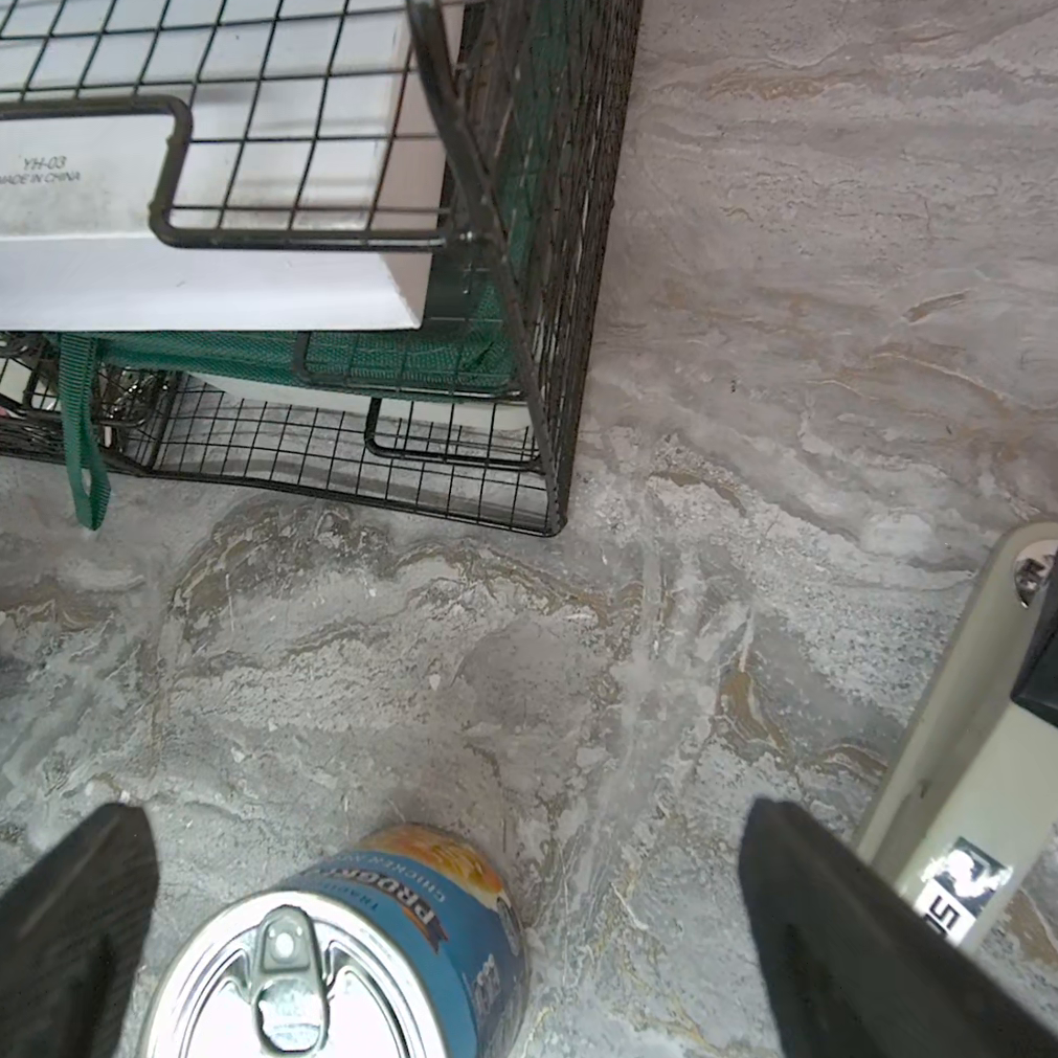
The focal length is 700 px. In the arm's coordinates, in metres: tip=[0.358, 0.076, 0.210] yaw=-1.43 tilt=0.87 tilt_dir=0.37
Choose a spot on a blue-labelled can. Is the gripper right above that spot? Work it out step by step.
Blue-labelled can: at (364, 972)
Spot straight below the gripper: (592, 773)
Offset right in the image ≈ -0.049 m
Offset up in the image ≈ -0.040 m
Image right, in the arm's axes = (cos(yaw), sin(yaw)) = (cos(-1.43), sin(-1.43)) = (0.140, -0.990)
Image up, in the arm's axes = (-sin(yaw), cos(yaw)) = (0.990, 0.140)
Move = offset right × image right + offset up × image up = -0.049 × (0.140, -0.990) + (-0.040) × (0.990, 0.140) = (-0.046, 0.043) m
Goal = tip + move = (0.358, 0.076) + (-0.046, 0.043) = (0.312, 0.119) m
Length of the move = √((-0.046)² + 0.043²) = 0.063 m
Lined up (within 0.02 m)? 0.063 ≥ 0.02, so no
